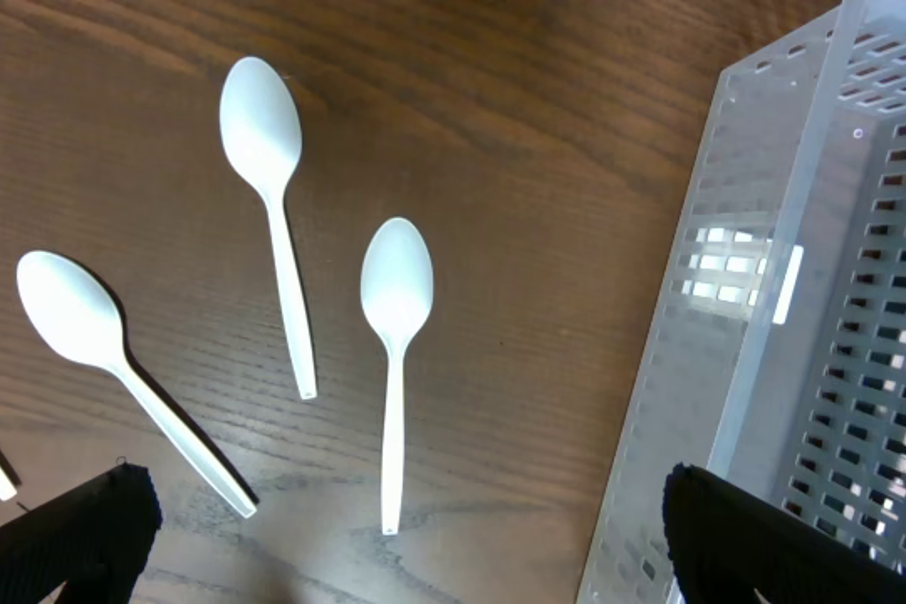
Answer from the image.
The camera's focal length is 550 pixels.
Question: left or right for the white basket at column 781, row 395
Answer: Right, judging by the image.

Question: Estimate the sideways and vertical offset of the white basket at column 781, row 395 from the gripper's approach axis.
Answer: Move 22.1 cm right and 11.5 cm down.

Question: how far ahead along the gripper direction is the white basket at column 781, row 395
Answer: 19.0 cm or so.

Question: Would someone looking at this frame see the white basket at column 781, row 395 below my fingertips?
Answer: No.

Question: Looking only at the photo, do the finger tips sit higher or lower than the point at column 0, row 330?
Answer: The finger tips are lower in the photo.

